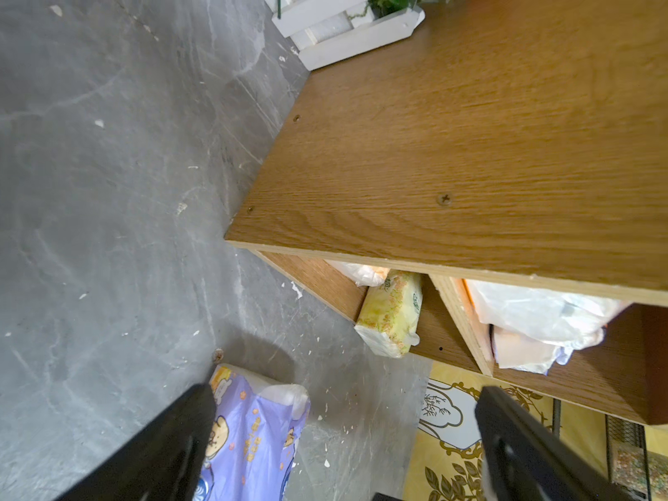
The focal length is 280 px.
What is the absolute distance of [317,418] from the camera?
35.1cm

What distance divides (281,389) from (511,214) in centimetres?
20.1

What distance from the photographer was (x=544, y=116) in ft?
0.442

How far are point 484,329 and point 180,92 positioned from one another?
30.9 cm

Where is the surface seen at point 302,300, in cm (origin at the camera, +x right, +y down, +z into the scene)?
(-3.4, 5.1, 31.0)

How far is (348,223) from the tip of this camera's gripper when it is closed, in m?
0.096

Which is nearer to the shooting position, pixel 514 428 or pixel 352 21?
pixel 514 428

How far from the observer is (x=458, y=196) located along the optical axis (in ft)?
0.457

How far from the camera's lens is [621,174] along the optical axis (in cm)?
10.7

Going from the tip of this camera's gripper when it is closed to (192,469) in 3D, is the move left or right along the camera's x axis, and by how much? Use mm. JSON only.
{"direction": "left", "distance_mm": 45}

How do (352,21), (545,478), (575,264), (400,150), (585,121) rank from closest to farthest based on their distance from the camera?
(545,478), (575,264), (585,121), (400,150), (352,21)

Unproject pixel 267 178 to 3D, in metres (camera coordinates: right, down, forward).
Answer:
(-0.056, -0.057, 0.236)

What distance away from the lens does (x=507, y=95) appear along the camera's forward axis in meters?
0.151

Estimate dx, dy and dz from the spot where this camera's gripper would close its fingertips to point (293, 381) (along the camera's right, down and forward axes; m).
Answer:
(-0.046, 0.086, 0.214)

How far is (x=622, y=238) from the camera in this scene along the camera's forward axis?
0.322ft

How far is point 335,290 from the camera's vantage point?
32.7 cm

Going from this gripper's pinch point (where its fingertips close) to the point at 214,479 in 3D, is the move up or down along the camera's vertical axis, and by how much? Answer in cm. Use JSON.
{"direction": "down", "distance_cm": 9.5}

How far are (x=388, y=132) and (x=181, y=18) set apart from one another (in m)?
0.157

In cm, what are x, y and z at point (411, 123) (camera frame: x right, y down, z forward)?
(5.1, -7.8, 18.0)

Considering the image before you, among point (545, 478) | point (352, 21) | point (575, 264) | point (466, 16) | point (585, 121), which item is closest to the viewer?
point (545, 478)

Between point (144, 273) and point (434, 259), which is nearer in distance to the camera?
point (434, 259)

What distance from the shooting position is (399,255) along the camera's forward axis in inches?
5.57

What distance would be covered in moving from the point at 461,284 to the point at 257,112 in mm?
209

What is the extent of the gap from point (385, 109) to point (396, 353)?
0.286 m

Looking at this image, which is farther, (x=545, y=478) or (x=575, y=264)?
(x=575, y=264)

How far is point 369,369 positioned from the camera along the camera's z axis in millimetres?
457

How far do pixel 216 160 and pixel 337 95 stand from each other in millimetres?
116
